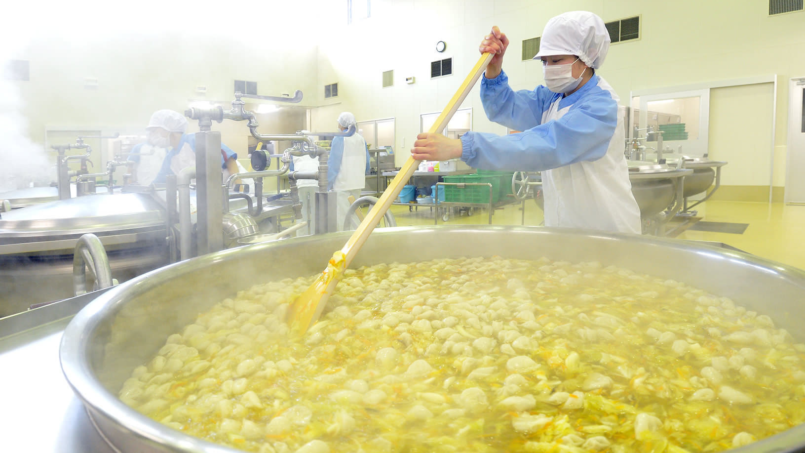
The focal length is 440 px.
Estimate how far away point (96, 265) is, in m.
0.94
